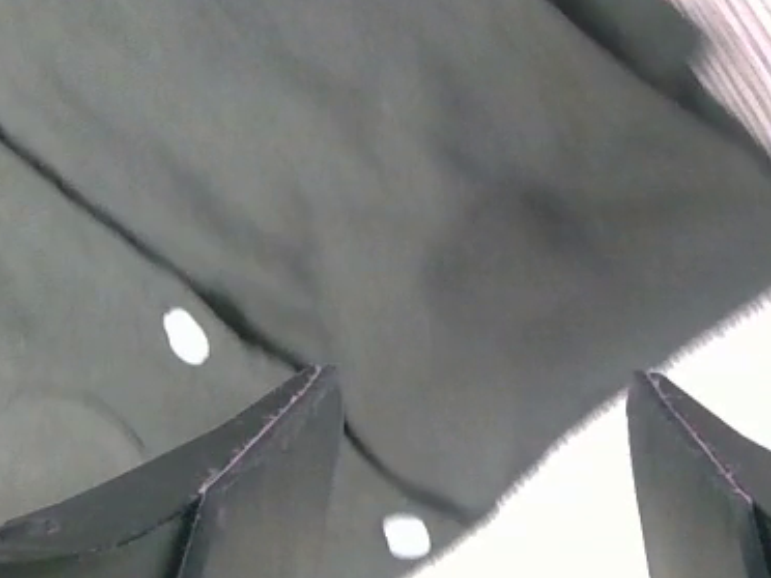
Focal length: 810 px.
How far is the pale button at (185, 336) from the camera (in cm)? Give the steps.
True span ≈ 1.8 cm
Opposite edges: (168, 311), (202, 361)
Span in pixels = √((202 - 168)² + (361 - 311)²) = 60 px
Depth = focal length × true span / span in pixels = 810 × 1.8 / 60 = 24.3 cm
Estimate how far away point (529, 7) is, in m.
0.188
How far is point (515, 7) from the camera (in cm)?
18.9
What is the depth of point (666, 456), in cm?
11.6
